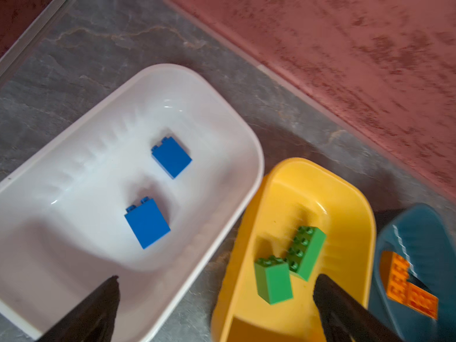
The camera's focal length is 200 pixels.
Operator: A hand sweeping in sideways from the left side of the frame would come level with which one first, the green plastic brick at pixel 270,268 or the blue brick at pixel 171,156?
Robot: the blue brick
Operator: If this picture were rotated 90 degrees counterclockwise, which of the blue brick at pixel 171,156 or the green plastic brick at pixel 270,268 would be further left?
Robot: the blue brick
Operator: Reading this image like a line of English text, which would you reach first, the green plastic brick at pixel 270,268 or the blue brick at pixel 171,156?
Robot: the blue brick
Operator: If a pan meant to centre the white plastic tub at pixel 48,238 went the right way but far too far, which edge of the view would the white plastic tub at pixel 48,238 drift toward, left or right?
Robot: right
